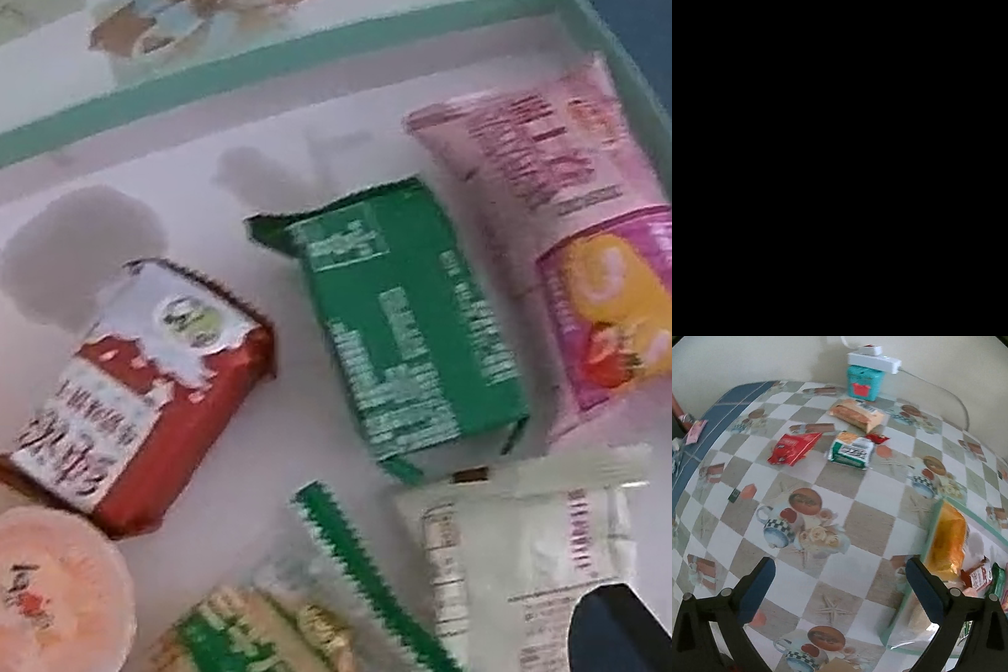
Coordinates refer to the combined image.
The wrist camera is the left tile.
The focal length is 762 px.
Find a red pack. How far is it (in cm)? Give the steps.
Location: (125, 432)
Endpoints: (72, 356), (207, 455)
Apparent span = √((207 − 72)² + (455 − 356)²) = 167 px
Actual span ≈ 4.3 cm
Distance from the camera = focal length × actual span ÷ apparent span = 762 × 4.3 ÷ 167 = 19.6 cm
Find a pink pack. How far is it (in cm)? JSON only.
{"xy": [594, 234], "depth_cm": 16.8}
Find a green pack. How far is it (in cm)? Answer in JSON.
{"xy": [409, 345], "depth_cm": 17.9}
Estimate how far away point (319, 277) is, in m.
0.19
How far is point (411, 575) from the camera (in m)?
0.18
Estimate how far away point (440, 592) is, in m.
0.17
